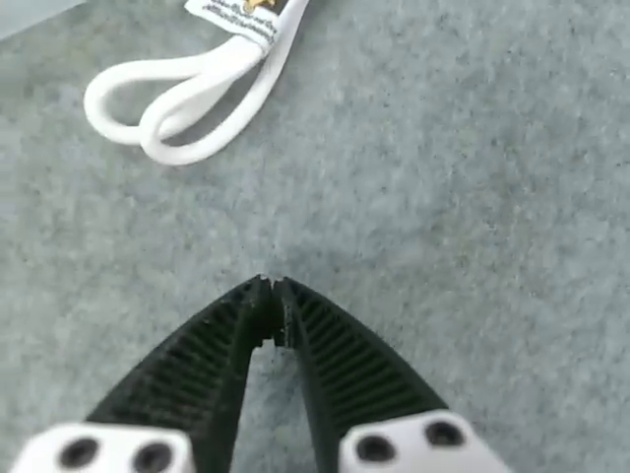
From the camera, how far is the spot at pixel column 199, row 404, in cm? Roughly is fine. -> 9
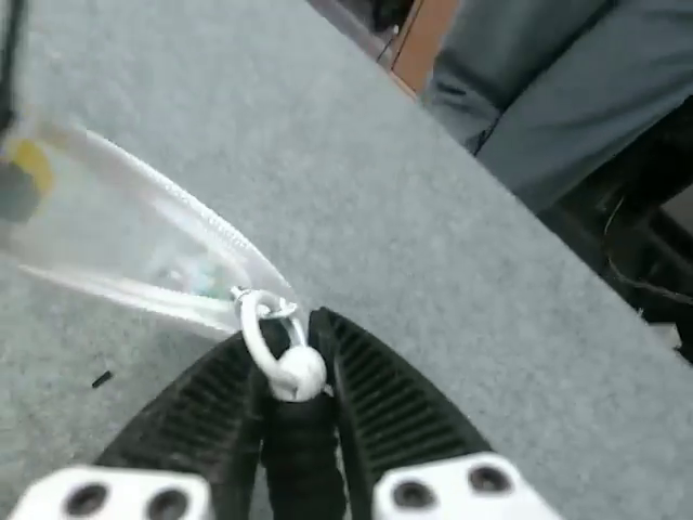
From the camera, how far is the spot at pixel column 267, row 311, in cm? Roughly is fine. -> 13
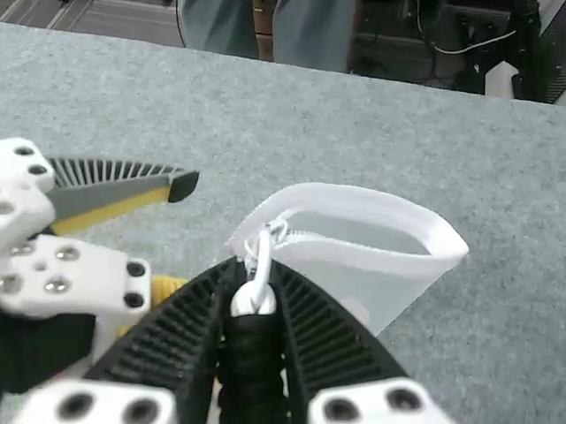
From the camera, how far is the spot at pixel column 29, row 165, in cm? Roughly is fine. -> 14
